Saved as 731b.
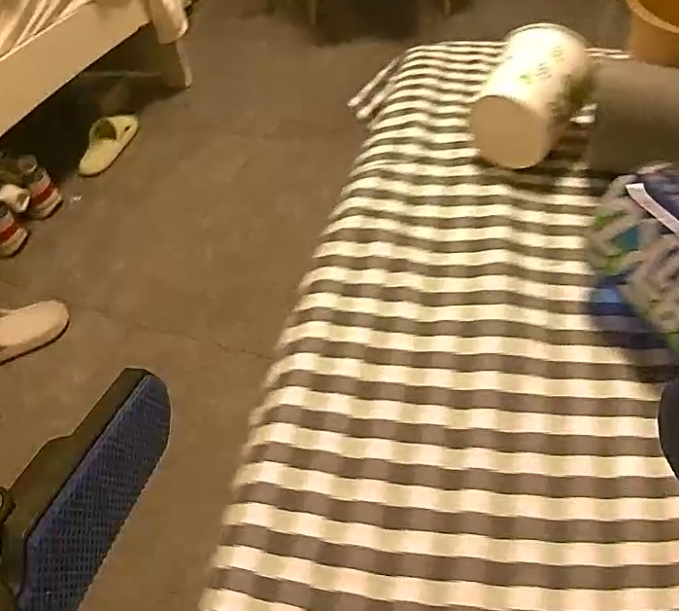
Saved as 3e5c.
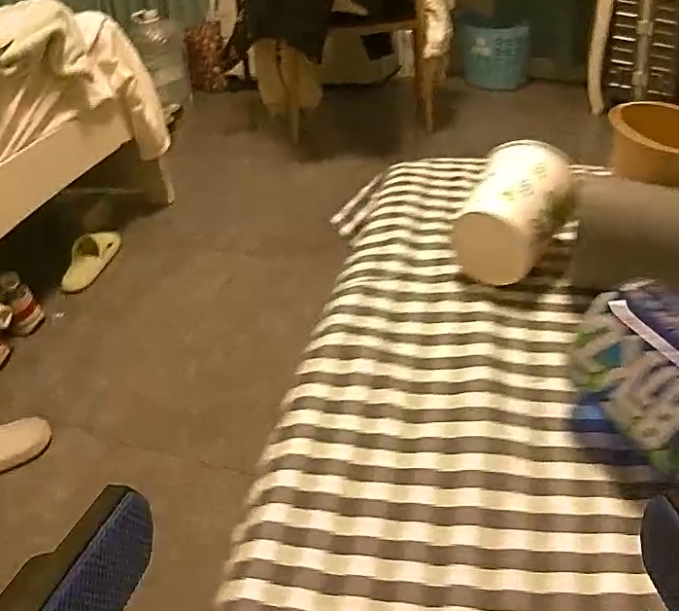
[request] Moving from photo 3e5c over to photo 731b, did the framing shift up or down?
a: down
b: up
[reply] a
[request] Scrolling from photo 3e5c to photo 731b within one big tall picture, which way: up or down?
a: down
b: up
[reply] a
